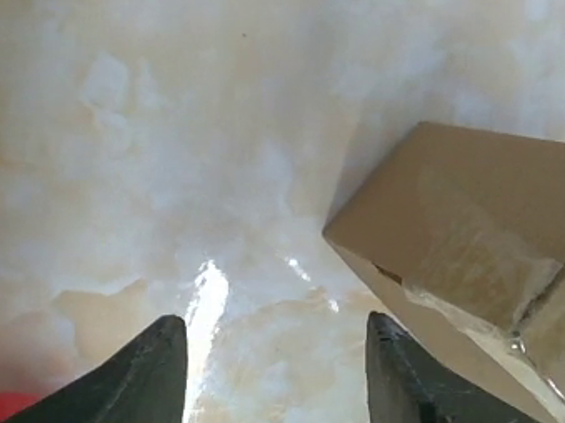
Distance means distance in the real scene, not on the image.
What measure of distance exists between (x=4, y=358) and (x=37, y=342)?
11 millimetres

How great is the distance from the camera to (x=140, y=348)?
11.8 cm

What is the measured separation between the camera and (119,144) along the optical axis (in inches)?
8.28

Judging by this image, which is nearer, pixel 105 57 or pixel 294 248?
pixel 105 57

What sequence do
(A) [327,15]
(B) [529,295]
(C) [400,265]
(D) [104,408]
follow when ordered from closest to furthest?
(D) [104,408]
(B) [529,295]
(C) [400,265]
(A) [327,15]

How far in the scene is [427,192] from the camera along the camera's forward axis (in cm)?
21.9

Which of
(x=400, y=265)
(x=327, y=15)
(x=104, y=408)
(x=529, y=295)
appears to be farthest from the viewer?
(x=327, y=15)

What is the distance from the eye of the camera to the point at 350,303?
0.26 m

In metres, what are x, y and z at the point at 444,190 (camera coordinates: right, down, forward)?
(0.053, -0.007, 0.214)

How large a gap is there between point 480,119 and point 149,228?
14.5 centimetres

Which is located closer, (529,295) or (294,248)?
(529,295)

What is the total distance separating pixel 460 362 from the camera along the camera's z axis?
216mm

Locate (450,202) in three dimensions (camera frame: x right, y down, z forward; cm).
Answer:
(5.3, -0.3, 20.7)

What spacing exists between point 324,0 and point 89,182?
10.3cm

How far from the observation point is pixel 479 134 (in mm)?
222

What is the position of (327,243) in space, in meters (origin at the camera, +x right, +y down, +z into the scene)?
(0.017, 0.013, 0.252)

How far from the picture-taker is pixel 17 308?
205mm

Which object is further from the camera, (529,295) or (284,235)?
(284,235)

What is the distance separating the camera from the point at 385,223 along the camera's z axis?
8.81 inches

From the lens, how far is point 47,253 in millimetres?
206

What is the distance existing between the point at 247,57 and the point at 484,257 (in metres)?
0.10

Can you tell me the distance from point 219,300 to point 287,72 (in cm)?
8.5

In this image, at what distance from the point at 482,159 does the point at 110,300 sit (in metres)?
0.13
